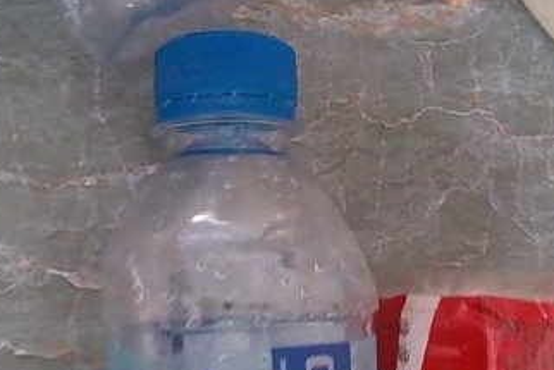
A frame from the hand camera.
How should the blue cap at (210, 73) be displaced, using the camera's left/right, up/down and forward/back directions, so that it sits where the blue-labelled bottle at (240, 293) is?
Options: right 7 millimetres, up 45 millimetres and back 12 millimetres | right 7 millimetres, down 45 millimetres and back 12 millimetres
right 7 millimetres, down 45 millimetres and back 12 millimetres
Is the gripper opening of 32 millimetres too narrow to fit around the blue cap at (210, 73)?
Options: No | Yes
No
